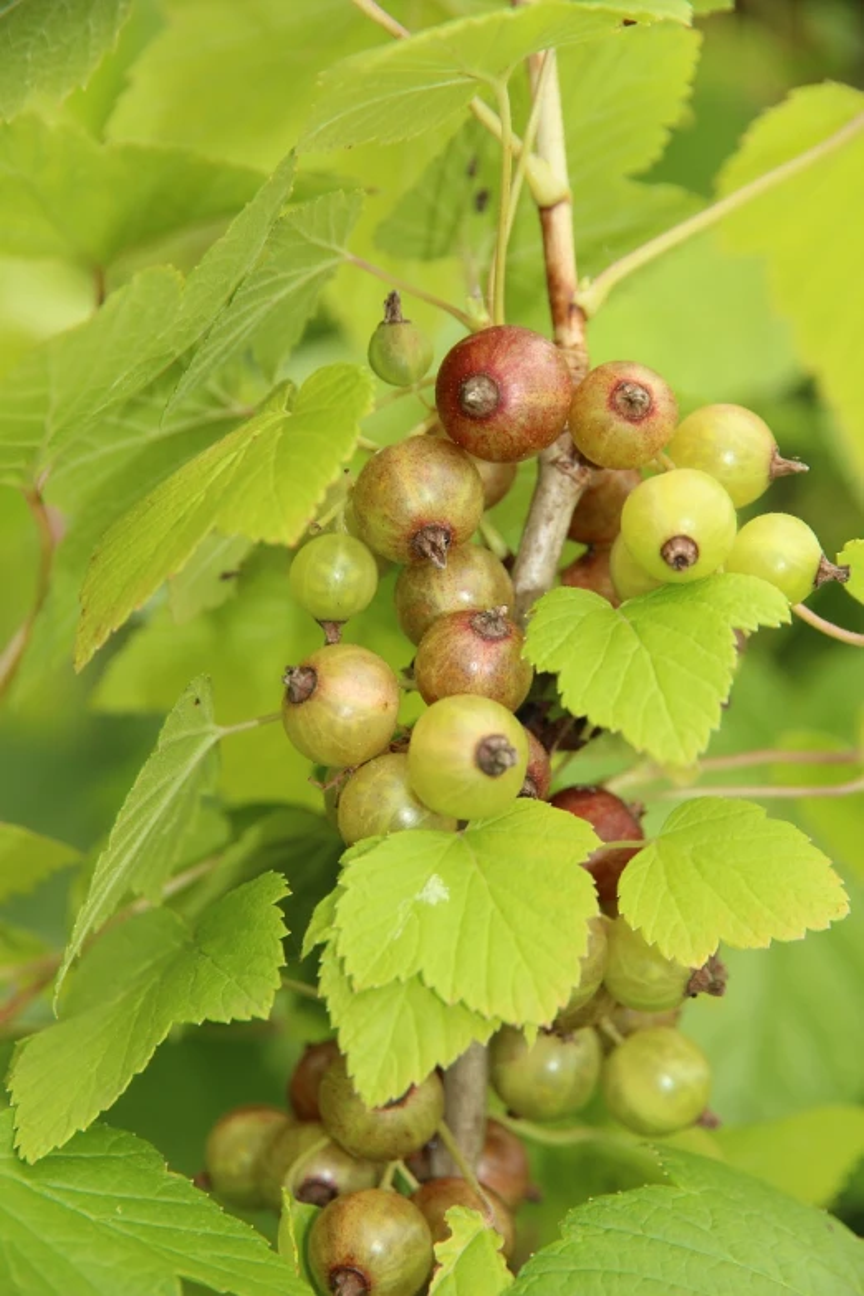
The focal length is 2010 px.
the point at (467,469) distance from viewpoint: 18.6 cm
the lobed leaf at (727,881) camera range: 17.9 cm
the green leaf at (153,816) distance from viewpoint: 18.9 cm
measured depth of the point at (391,757): 18.2 cm
